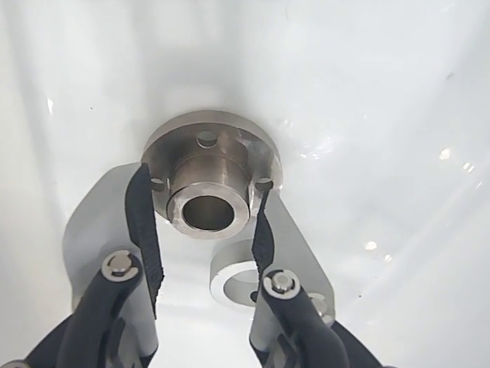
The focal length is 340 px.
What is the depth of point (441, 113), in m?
0.117
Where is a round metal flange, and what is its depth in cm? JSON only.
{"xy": [208, 161], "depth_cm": 12.3}
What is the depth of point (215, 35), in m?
0.103
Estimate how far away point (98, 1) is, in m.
0.098
